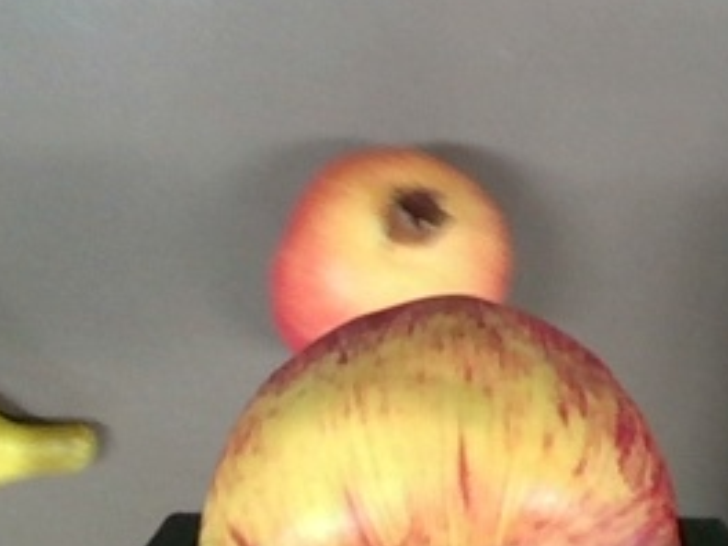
(1) How far off is the spot at pixel 161,483 from whoever took this picture, in cm? A rough figure will do. Say it as you would aloud.
Solution: Forty-two centimetres
(2) how far away is the spot at pixel 500,56 from the camera in this shot
(in cm) A rough figure will do. Say it as you would aloud.
Solution: Thirty-six centimetres
(3) What is the depth value of the spot at pixel 197,219, in cm? A rough figure will do. Say it as you would aloud.
Solution: Thirty-nine centimetres
(4) how far away is the spot at pixel 153,335 from the camera in this shot
(in cm) A rough figure will do. Say it as you would aloud.
Solution: Forty-one centimetres
